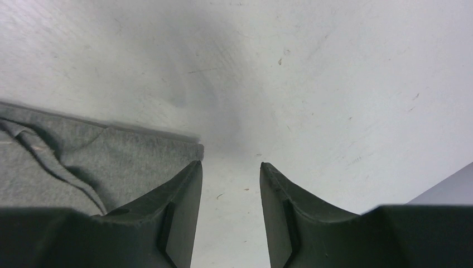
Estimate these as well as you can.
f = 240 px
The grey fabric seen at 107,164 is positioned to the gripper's left.
